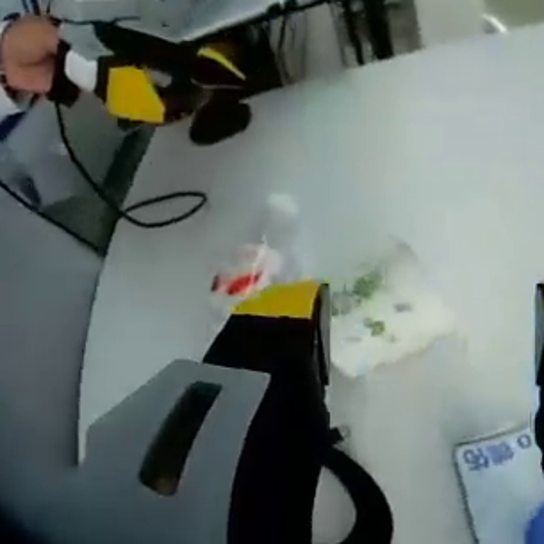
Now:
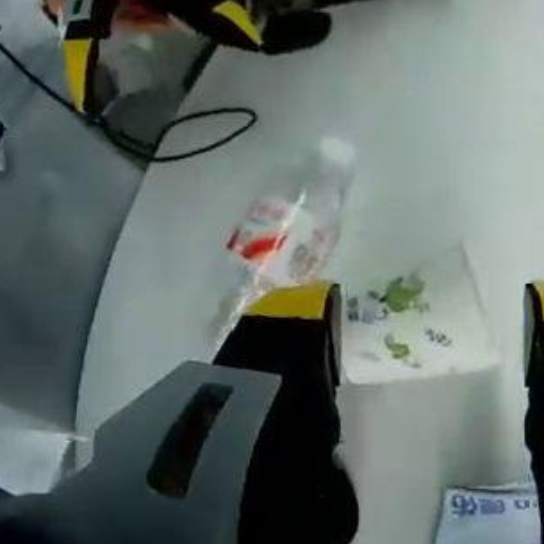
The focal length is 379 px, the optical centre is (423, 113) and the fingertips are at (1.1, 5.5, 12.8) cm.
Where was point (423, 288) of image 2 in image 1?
[382, 276]
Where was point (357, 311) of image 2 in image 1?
[336, 306]
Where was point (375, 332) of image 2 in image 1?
[354, 318]
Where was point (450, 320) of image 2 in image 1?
[409, 291]
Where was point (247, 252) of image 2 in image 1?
[230, 289]
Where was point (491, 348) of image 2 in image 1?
[447, 307]
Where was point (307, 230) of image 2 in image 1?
[276, 264]
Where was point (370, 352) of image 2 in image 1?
[352, 335]
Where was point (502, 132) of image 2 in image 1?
[417, 171]
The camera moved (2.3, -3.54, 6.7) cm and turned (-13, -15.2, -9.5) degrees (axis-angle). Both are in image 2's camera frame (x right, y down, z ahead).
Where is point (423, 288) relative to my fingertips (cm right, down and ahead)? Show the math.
Same point in image 1: (382, 276)
Lens distortion: large, but it has little effect on this depth
With the camera's turn undone = (382, 276) rotated by (13, 15.2, 9.5) degrees = (465, 181)
Parallax in y = 181 - 288 = -107 px
Pixels from centre = 181 - 113 = 68 px
Depth = (focal length × move down - pixels from centre × move ahead) / parallax = (379 × (-3.54) - 68 × 6.7) / (-107) = (-1341.66 - 455.6) / (-107) = -1797.26 / (-107) = 16.8 cm
Right of the camera ≈ 0.0 cm
Down from the camera ≈ 8.4 cm
From the fingertips = (right, down, depth) - fingertips = (0.0, 8.4, 16.8) - (1.1, 5.5, 12.8) = (-1.1, 2.9, 4.0) cm
Between the fingers? no
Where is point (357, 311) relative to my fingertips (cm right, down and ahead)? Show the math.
Same point in image 1: (336, 306)
Lens distortion: large, but it has little effect on this depth
With the camera's turn undone = (336, 306) rotated by (13, 15.2, 9.5) degrees = (420, 196)
Parallax in y = 196 - 311 = -115 px
Pixels from centre = 196 - 113 = 83 px
Depth = (focal length × move down - pixels from centre × move ahead) / parallax = (379 × (-3.54) - 83 × 6.7) / (-115) = (-1341.66 - 556.1) / (-115) = -1897.76 / (-115) = 16.5 cm
Right of the camera ≈ -3.2 cm
Down from the camera ≈ 9.7 cm
From the fingertips = (right, down, depth) - fingertips = (-3.2, 9.7, 16.5) - (1.1, 5.5, 12.8) = (-4.3, 4.2, 3.7) cm
Between the fingers? no
